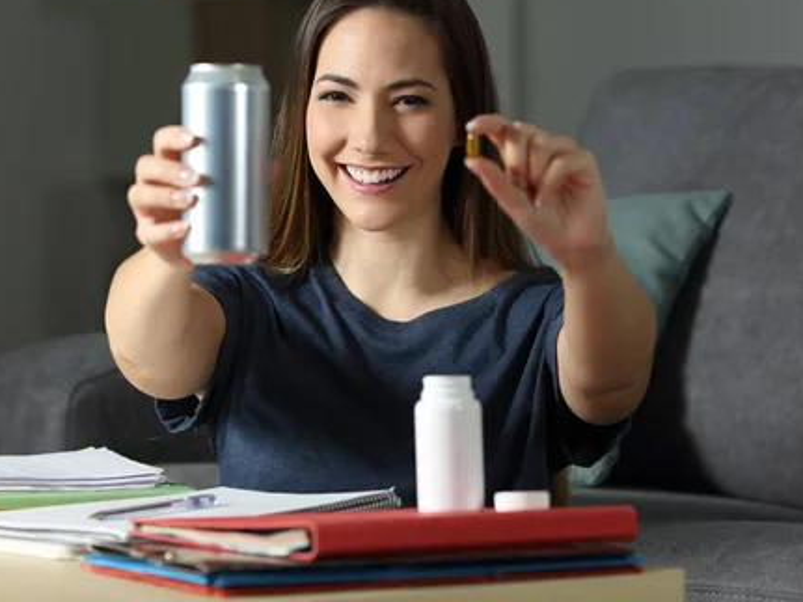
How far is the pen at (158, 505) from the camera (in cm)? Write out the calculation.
Opposite edges: (93, 513), (216, 499)
Real size parallel to the image plane ~ 9.2 cm
Size in the image = sqrt((216 - 93)**2 + (513 - 499)**2) = 124 px
Focal length ~ 3000 px
Distance from the camera = focal length * real size / size in the image = 3000 * 9.2 / 124 = 222.6 cm
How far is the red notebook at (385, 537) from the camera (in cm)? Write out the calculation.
Opposite edges: (137, 537), (636, 515)
Real size parallel to the image plane ~ 32.9 cm
Size in the image = sqrt((636 - 137)**2 + (537 - 515)**2) = 499 px
Distance from the camera = focal length * real size / size in the image = 3000 * 32.9 / 499 = 197.8 cm
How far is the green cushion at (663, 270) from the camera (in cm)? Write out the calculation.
Opposite edges: (702, 189), (570, 486)
Real size parallel to the image plane ~ 37.2 cm
Size in the image = sqrt((702 - 570)**2 + (486 - 189)**2) = 325 px
Distance from the camera = focal length * real size / size in the image = 3000 * 37.2 / 325 = 343.4 cm
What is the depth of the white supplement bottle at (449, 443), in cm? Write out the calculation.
Opposite edges: (447, 375), (450, 512)
Real size parallel to the image plane ~ 9.4 cm
Size in the image = sqrt((450 - 447)**2 + (512 - 375)**2) = 137 px
Distance from the camera = focal length * real size / size in the image = 3000 * 9.4 / 137 = 205.8 cm
